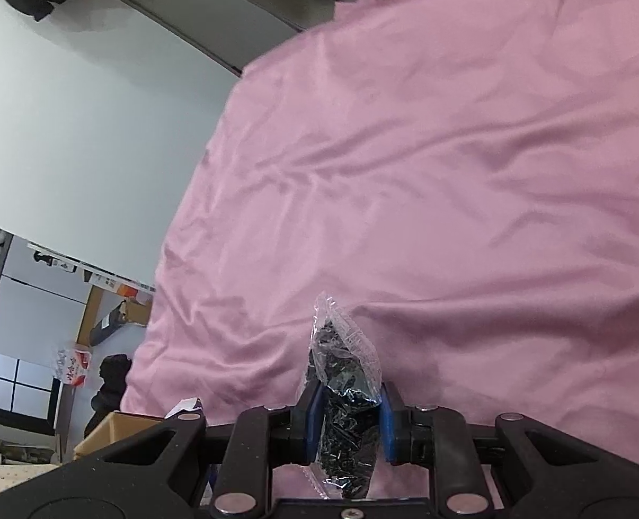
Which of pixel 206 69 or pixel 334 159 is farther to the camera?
pixel 206 69

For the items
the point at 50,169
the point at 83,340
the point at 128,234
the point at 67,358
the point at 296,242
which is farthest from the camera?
the point at 83,340

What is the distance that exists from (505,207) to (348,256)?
110mm

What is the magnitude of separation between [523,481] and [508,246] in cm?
13.7

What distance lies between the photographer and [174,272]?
0.448 m

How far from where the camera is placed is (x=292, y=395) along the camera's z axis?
0.826 feet

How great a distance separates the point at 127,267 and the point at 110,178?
12.43 inches

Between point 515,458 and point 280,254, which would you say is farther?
point 280,254

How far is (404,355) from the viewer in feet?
0.653

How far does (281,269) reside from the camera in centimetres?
31.1

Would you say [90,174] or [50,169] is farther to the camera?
[90,174]

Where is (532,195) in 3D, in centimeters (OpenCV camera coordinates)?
(10.6, -3.5, 17.7)

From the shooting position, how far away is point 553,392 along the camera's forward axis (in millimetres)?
139

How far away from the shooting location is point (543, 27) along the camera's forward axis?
20.3cm

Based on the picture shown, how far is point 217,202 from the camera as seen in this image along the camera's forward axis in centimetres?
42.8

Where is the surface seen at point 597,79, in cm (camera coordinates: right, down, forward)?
(15.4, -10.8, 16.7)

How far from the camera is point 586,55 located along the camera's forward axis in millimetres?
175

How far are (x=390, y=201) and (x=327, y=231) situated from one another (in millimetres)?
56

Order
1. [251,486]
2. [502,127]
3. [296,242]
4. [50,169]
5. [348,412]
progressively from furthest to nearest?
1. [50,169]
2. [296,242]
3. [502,127]
4. [348,412]
5. [251,486]

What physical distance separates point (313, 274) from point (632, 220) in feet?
0.677

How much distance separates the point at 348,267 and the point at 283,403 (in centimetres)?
10.4

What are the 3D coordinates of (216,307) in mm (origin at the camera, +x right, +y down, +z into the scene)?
(-97, 43, 360)

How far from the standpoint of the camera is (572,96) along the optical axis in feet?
0.578
